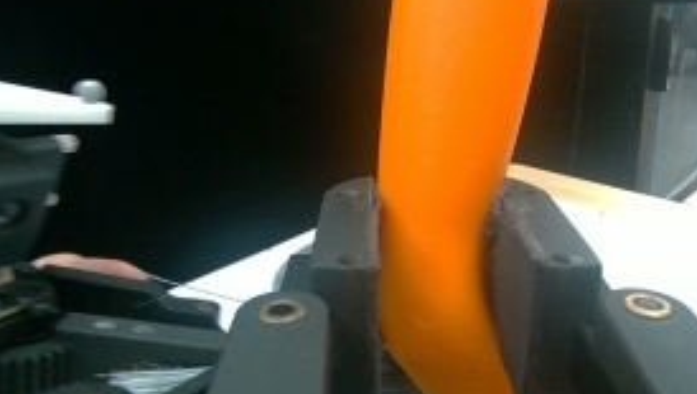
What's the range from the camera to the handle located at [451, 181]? I'd say 91 millimeters.
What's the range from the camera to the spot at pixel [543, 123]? I'd say 1446 millimeters.
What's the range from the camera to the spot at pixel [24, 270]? I'd say 162 millimeters.
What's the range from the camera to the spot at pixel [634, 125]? I'd say 1555 millimeters.
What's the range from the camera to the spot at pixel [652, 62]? I'd say 1545 millimeters.
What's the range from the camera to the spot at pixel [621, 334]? I'd say 62 millimeters.
